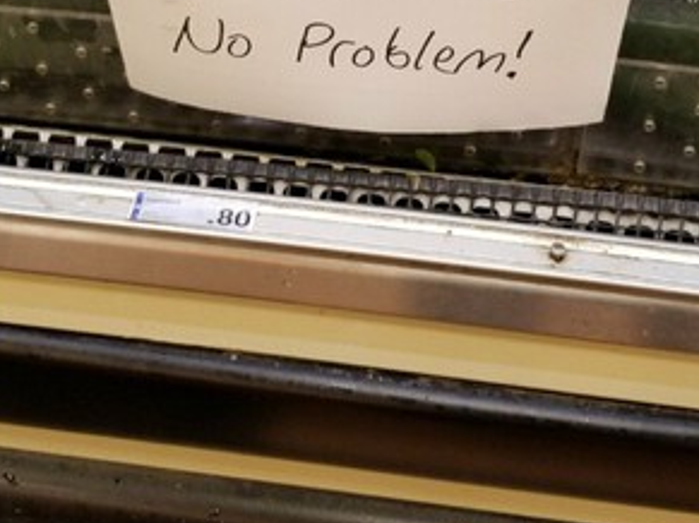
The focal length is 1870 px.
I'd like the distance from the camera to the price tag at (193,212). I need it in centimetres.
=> The camera is separated from the price tag at (193,212) by 93.8 cm.
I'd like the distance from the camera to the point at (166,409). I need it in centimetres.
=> The camera is separated from the point at (166,409) by 98.6 cm.
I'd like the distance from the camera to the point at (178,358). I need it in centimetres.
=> The camera is separated from the point at (178,358) by 96.1 cm.
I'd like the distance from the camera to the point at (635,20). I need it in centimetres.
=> The camera is separated from the point at (635,20) by 92.4 cm.
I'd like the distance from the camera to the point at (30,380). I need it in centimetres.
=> The camera is separated from the point at (30,380) by 99.2 cm.
